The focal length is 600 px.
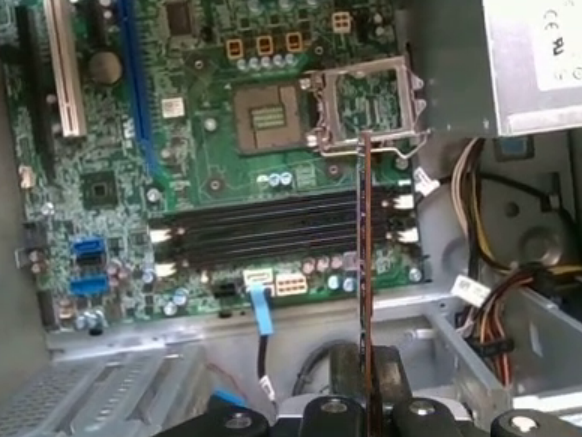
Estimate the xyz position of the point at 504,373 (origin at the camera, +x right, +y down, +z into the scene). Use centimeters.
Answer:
(13.4, 9.7, 37.0)

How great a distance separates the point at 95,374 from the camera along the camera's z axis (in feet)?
1.182

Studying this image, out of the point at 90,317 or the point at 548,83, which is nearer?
the point at 548,83

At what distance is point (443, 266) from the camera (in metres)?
0.390

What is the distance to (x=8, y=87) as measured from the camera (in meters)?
0.370

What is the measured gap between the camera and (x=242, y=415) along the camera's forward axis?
112 millimetres

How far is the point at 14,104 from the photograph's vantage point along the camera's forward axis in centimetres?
37.0

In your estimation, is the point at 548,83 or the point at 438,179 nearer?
the point at 548,83

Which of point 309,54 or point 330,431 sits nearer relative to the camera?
point 330,431

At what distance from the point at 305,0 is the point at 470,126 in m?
0.152

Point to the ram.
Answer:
(363, 250)

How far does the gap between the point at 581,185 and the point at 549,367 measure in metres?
0.129

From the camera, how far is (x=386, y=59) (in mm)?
359

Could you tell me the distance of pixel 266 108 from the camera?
367mm

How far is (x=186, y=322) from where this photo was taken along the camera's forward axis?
0.396 meters

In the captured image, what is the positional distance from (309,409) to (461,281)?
10.29 inches

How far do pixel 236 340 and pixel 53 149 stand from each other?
168 mm

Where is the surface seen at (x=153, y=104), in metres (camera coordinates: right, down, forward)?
(-0.085, -0.071, 0.370)
